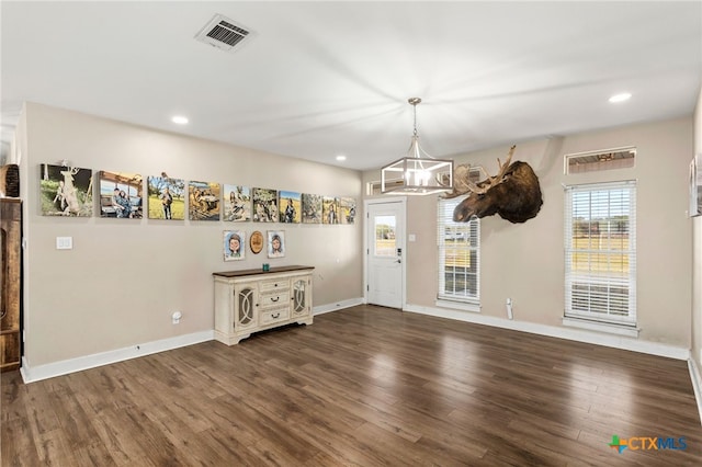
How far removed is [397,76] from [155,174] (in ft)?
10.5

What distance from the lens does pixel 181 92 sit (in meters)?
3.21

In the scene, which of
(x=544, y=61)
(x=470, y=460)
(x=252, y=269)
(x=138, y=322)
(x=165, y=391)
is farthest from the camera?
(x=252, y=269)

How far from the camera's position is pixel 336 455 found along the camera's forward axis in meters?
2.27

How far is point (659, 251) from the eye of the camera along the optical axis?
4082 millimetres

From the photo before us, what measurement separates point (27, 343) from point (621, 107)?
651 centimetres

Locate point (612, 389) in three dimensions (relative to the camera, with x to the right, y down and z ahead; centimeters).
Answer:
(241, 144, 319)

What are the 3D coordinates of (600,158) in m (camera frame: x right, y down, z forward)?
(3.24, -0.98, 4.51)

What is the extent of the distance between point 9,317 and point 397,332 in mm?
4551

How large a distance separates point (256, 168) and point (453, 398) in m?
4.10

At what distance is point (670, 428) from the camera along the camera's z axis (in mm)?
2570

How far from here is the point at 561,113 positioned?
377 centimetres

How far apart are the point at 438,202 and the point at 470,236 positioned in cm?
82

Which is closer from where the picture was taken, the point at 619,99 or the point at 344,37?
the point at 344,37

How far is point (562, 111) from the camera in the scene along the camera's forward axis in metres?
3.71

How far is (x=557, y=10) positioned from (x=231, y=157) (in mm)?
4213

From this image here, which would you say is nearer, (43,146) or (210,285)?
(43,146)

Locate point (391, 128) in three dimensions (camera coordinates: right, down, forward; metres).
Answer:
(0.49, -1.29, 4.29)

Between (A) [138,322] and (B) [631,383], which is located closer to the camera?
(B) [631,383]

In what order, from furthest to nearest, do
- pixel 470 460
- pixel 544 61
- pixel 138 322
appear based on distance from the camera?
pixel 138 322
pixel 544 61
pixel 470 460

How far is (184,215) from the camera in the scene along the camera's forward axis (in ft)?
14.8

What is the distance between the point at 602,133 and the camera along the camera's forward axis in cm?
444

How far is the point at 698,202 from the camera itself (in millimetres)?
2584
